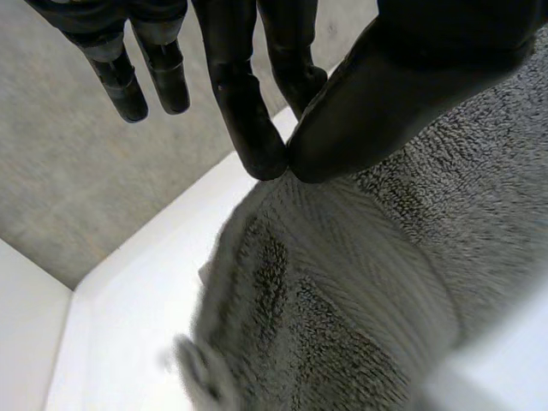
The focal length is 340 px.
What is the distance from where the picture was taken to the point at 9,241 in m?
0.608

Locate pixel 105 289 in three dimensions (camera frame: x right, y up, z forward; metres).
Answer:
(-0.281, -0.136, 0.556)

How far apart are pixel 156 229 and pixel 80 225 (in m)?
0.154

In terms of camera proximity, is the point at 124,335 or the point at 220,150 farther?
the point at 220,150

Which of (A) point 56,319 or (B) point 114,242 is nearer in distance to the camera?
(A) point 56,319

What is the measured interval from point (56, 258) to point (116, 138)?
0.262 m

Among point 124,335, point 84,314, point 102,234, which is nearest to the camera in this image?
point 124,335

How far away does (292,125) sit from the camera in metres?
0.642

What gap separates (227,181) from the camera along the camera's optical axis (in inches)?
23.91

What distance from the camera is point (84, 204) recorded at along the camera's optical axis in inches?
25.30

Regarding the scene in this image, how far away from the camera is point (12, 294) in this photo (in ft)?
1.660

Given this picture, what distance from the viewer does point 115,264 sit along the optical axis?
2.046ft

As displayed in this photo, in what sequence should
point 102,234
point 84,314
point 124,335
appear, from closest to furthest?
point 124,335
point 84,314
point 102,234

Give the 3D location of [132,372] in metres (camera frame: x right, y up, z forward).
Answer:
(-0.154, -0.176, 0.359)

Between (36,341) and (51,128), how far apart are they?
1.160 ft

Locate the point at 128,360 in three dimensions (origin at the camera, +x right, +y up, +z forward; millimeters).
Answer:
(-164, -171, 375)

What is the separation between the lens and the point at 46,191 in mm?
611

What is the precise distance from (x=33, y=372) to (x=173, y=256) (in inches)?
8.68

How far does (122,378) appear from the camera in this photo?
357 millimetres

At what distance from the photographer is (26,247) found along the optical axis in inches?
24.49

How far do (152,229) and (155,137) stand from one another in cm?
18.0

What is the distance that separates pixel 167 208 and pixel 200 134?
0.168 meters

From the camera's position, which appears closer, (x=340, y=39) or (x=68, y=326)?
(x=68, y=326)
